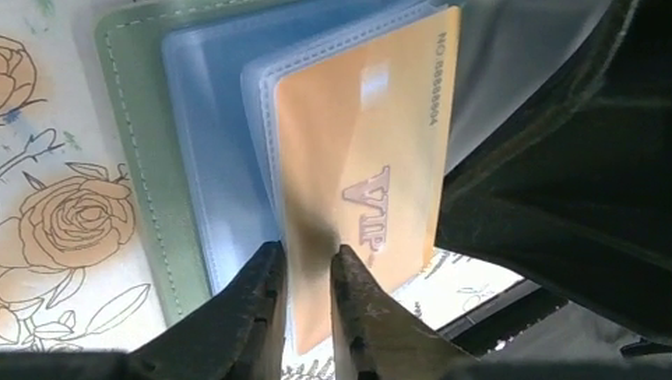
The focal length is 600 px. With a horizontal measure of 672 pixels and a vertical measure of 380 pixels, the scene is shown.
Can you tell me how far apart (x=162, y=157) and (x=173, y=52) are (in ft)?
0.088

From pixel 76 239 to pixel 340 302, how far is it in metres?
0.074

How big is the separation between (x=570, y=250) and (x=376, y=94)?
0.215ft

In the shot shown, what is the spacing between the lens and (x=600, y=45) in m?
0.111

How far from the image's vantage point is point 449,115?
161 mm

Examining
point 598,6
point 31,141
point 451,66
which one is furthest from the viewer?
point 598,6

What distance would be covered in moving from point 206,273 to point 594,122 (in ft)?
0.349

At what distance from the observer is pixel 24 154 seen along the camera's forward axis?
0.126 m

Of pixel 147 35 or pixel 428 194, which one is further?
pixel 428 194

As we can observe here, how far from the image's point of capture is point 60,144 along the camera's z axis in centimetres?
12.9

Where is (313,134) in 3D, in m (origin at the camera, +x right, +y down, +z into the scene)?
(-0.005, -0.012, 0.133)

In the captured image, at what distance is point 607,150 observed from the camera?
0.133 metres

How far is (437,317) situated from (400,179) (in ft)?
0.315

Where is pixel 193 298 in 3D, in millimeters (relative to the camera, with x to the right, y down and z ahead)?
(-41, 31, 170)

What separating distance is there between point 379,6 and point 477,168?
48 mm

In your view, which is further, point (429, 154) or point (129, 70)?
point (429, 154)

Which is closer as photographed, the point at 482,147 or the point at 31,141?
the point at 31,141

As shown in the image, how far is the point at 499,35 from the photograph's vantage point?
17.0 cm

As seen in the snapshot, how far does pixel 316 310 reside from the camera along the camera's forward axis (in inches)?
6.50

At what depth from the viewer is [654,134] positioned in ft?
0.406

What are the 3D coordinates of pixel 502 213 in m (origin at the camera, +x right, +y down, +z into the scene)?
(0.044, 0.006, 0.162)

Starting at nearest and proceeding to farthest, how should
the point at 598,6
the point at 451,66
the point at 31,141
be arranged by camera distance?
the point at 31,141 → the point at 451,66 → the point at 598,6

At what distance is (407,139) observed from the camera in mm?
154
